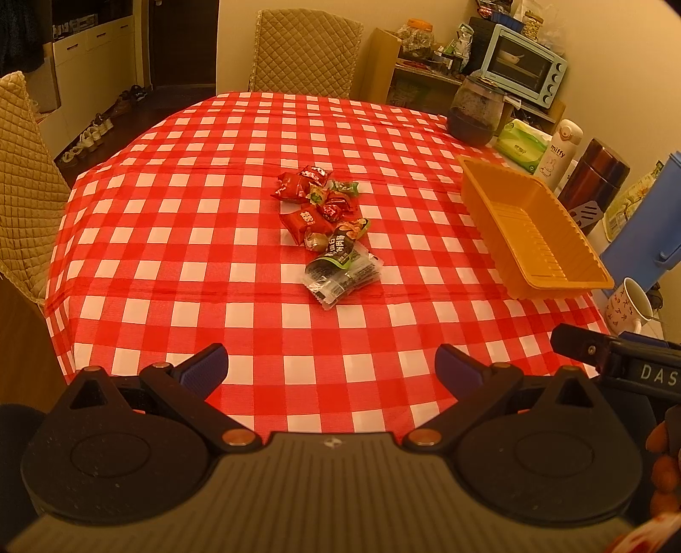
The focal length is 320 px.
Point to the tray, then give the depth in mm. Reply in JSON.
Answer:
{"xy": [531, 229], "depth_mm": 496}

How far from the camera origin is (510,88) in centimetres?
111.7

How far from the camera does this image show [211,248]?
1.149 feet

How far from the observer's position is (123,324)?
26.6 cm

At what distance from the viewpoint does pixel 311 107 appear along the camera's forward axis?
26.13 inches

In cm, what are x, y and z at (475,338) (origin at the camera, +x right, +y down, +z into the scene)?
(16.2, 7.9, 32.6)

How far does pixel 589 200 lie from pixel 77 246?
0.900 metres

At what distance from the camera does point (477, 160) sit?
48.2 centimetres

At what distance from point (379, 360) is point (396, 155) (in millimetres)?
414

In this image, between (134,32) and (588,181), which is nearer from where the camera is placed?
(588,181)

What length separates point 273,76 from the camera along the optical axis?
44.42 inches

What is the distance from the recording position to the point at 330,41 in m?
1.056

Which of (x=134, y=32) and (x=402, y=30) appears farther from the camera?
(x=134, y=32)

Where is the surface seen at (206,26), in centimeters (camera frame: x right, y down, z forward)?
(-115.4, -223.2, 212.9)

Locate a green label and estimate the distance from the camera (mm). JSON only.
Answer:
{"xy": [339, 248], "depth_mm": 340}

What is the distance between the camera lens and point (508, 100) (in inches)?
43.04

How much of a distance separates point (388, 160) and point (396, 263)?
9.91 inches

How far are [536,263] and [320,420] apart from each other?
0.411m

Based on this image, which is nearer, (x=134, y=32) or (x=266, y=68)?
(x=266, y=68)
